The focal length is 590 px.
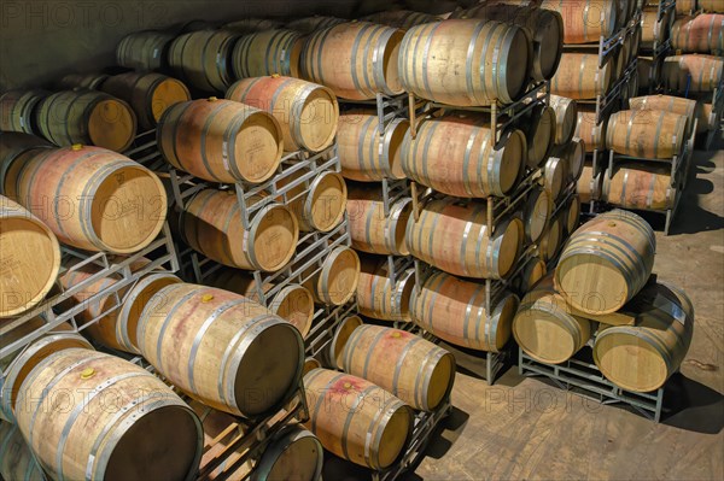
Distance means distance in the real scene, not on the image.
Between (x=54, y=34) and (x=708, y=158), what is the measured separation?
1171cm

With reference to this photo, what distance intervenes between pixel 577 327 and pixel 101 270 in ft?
14.6

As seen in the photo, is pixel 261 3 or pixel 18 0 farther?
pixel 261 3

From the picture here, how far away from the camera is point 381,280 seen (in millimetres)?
6789

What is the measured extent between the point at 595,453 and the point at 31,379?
485cm

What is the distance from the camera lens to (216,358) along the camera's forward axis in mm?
3785

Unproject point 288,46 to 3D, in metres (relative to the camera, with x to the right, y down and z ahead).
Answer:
(-0.76, -2.03, 6.14)

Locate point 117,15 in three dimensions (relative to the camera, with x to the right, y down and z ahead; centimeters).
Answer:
(-275, -254, 662)

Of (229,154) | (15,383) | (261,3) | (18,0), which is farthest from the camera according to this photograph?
(261,3)

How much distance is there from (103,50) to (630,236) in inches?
234

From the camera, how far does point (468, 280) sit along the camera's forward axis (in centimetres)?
656

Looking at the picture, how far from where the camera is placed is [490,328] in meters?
6.21

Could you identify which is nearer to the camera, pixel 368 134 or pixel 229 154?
pixel 229 154

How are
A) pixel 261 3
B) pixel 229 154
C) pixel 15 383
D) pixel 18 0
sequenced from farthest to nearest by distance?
1. pixel 261 3
2. pixel 18 0
3. pixel 229 154
4. pixel 15 383

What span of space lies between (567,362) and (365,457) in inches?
110

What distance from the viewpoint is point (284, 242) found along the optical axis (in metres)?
5.45

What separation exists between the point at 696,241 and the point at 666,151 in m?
1.56

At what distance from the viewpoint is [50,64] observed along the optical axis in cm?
625

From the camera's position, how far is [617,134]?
8.87m

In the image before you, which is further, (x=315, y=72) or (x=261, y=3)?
(x=261, y=3)

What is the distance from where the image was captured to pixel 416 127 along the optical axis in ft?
19.8

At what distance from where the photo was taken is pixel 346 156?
6.27 metres

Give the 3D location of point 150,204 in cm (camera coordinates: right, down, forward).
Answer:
(-153, -26, 426)
